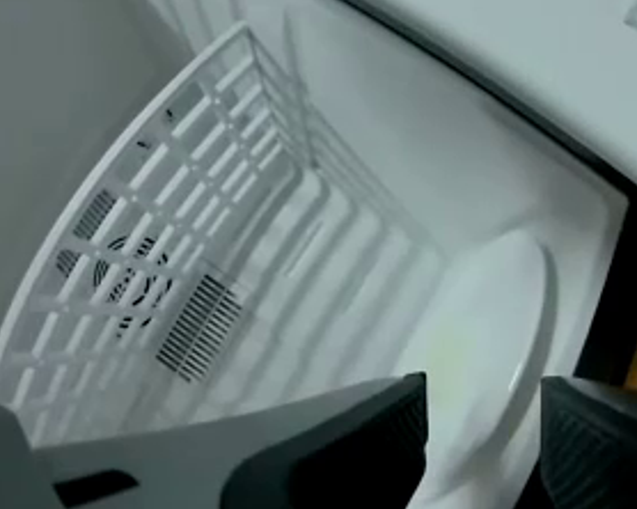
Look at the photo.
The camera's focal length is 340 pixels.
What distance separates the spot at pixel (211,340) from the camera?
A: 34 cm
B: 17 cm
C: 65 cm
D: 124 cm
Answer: A: 34 cm
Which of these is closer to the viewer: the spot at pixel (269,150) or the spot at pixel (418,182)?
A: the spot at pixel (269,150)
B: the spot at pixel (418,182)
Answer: B: the spot at pixel (418,182)
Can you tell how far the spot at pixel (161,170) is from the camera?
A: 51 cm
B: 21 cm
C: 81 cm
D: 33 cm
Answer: B: 21 cm
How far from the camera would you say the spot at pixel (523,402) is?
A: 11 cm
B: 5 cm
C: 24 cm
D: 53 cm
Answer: A: 11 cm
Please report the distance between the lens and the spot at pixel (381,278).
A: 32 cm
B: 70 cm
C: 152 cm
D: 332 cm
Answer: A: 32 cm
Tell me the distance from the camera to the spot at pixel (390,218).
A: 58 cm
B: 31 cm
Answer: B: 31 cm
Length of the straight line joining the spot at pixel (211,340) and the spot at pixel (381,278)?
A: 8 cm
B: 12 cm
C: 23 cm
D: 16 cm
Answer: D: 16 cm
